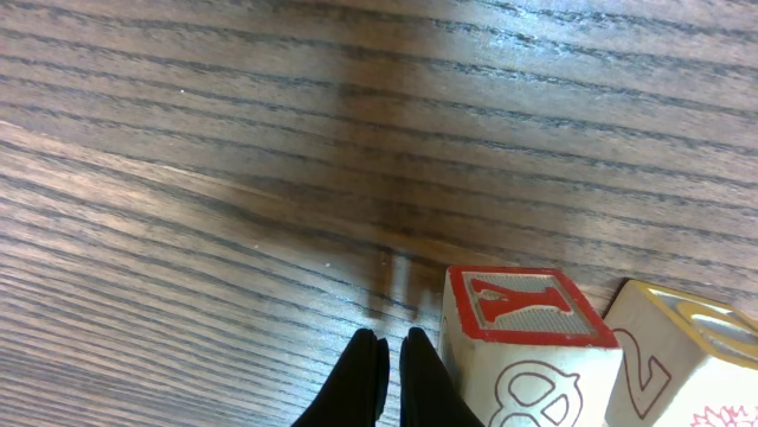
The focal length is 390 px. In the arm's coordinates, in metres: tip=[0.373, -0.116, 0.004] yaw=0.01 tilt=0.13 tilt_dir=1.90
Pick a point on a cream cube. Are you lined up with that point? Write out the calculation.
Cream cube: pixel (686, 356)
Where the gripper would land: (378, 323)
Error right in the image ~ 0.061 m
Error up in the image ~ 0.013 m, ignoring height (the point only appears below the landing spot because of the viewpoint)
Image right, in the arm's axes = (cos(yaw), sin(yaw)) = (cos(0.01), sin(0.01)) = (1.000, 0.010)
Image up, in the arm's axes = (-sin(yaw), cos(yaw)) = (-0.010, 1.000)
Move = error right * image right + error up * image up = 0.061 * (1.000, 0.010) + 0.013 * (-0.010, 1.000) = (0.061, 0.014) m
Goal = tip + move = (0.373, -0.116) + (0.061, 0.014) = (0.434, -0.102) m
Length of the move = sqrt(0.061**2 + 0.014**2) = 0.063 m
Lined up (within 0.02 m)? 0.063 >= 0.02, so no
